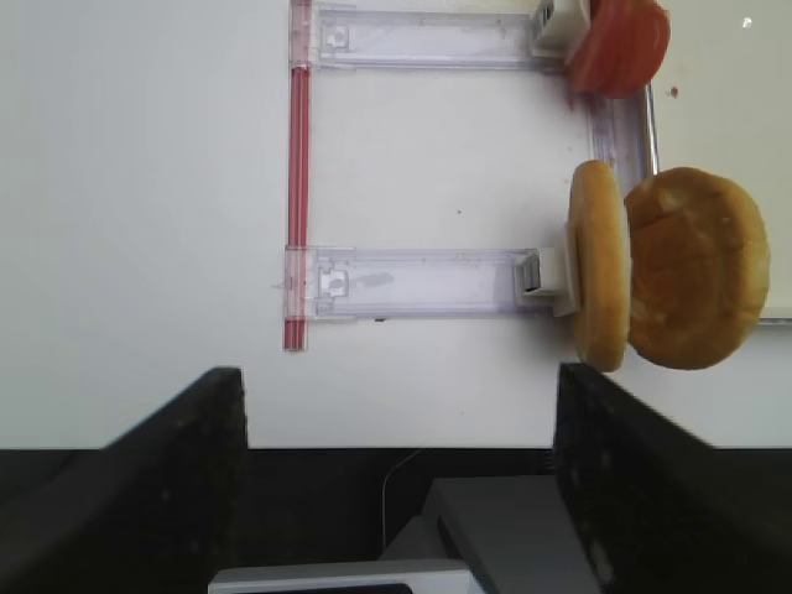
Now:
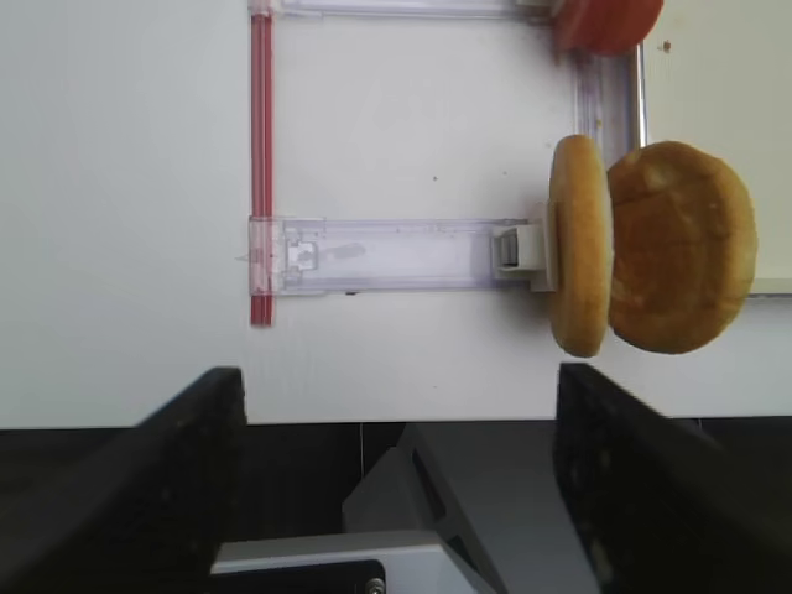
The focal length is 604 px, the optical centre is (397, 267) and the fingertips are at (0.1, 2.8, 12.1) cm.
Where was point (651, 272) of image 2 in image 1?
[670, 289]
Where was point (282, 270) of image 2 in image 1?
[315, 296]
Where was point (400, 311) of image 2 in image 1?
[427, 337]
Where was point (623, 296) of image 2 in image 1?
[643, 315]
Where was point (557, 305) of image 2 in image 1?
[579, 323]
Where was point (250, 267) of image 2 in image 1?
[284, 294]
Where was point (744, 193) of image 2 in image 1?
[754, 207]
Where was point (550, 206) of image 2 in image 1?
[569, 228]
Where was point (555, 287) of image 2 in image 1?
[577, 306]
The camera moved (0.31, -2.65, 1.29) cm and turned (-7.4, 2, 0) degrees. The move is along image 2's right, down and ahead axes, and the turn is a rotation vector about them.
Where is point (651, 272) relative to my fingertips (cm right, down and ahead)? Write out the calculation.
Same point in image 1: (670, 289)
Lens distortion: small
Without the rotation = (670, 289) rotated by (7.4, -2, 0) degrees = (646, 211)
Parallax in y = 211 - 272 = -61 px
Pixels from centre = 211 - 267 = -56 px
Depth = (focal length · move down - pixels from centre · move ahead) / parallax = (604 · (-2.65) - (-56) · 1.29) / (-61) = (-1600.6 - (-72.24)) / (-61) = -1528.36 / (-61) = 25.1 cm
Right of the camera ≈ 10.4 cm
Down from the camera ≈ 0.2 cm
Offset = (right, down, depth) - fingertips = (10.4, 0.2, 25.1) - (0.1, 2.8, 12.1) = (10.3, -2.6, 13.0) cm
If I closed now, would that point be between the fingertips? no
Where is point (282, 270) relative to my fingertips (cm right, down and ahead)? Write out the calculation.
Same point in image 1: (315, 296)
Lens distortion: small
Without the rotation = (315, 296) rotated by (7.4, -2, 0) degrees = (293, 218)
Parallax in y = 218 - 270 = -52 px
Pixels from centre = 218 - 267 = -49 px
Depth = (focal length · move down - pixels from centre · move ahead) / parallax = (604 · (-2.65) - (-49) · 1.29) / (-52) = (-1600.6 - (-63.21)) / (-52) = -1537.39 / (-52) = 29.6 cm
Right of the camera = (x - centre x) · depth / focal length = (282 - 397) · 29.6 / 604 = -5.6 cm
Down from the camera = (y - centre y) · depth / focal length = (270 - 267) · 29.6 / 604 = 0.1 cm
Offset = (right, down, depth) - fingertips = (-5.6, 0.1, 29.6) - (0.1, 2.8, 12.1) = (-5.7, -2.7, 17.5) cm
If I closed now, would that point be between the fingertips? no
